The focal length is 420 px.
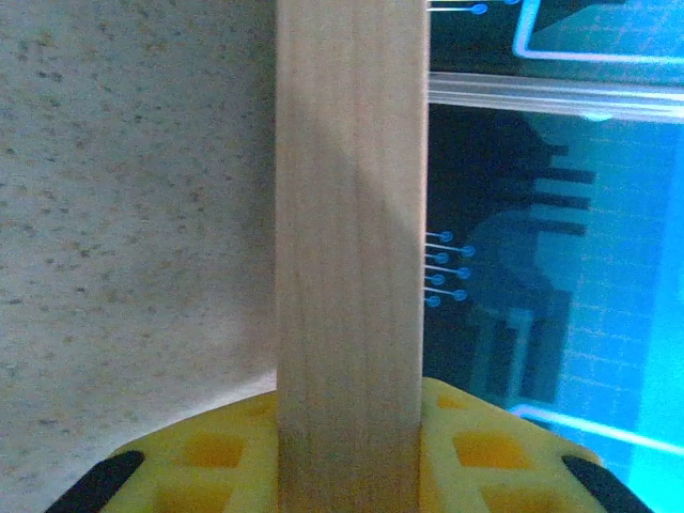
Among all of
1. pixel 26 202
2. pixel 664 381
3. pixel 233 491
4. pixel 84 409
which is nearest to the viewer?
pixel 233 491

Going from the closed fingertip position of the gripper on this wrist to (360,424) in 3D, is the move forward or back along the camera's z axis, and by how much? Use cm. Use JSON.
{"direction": "back", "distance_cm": 1.9}

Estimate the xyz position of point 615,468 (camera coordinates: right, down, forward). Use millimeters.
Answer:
(393, 306, 592)

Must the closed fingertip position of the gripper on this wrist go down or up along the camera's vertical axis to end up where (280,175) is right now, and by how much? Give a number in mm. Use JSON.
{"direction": "up", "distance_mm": 48}

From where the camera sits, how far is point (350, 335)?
2.87 inches

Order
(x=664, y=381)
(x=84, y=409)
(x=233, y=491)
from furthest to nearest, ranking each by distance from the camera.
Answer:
(x=664, y=381), (x=84, y=409), (x=233, y=491)

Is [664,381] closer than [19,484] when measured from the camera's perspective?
No

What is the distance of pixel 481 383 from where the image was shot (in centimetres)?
65.5

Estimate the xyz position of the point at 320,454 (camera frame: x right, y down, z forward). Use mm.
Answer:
(-4, 36, 74)

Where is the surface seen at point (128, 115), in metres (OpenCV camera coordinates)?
(-0.072, -0.047, 0.140)

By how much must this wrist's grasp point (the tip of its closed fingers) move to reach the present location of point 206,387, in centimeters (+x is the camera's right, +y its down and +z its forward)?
(-7.3, 3.6, 12.7)

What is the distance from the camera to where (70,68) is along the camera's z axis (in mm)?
118

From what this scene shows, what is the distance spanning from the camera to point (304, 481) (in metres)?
0.075

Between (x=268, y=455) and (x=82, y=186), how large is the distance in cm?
10.8

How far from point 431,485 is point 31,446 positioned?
129mm

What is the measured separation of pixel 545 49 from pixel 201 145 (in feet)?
1.964

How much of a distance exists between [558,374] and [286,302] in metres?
0.672

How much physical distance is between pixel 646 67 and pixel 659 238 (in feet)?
0.807

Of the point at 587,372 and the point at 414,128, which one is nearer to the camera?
the point at 414,128

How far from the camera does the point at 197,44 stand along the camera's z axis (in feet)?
0.544

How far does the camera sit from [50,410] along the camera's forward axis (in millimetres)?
131

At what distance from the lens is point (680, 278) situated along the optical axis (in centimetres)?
60.0

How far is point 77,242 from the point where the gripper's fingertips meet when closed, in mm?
100

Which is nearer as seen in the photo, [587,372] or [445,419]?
[445,419]

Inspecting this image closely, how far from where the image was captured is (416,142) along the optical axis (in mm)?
71

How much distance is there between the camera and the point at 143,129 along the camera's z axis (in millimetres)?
148

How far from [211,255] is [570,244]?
61.0 cm
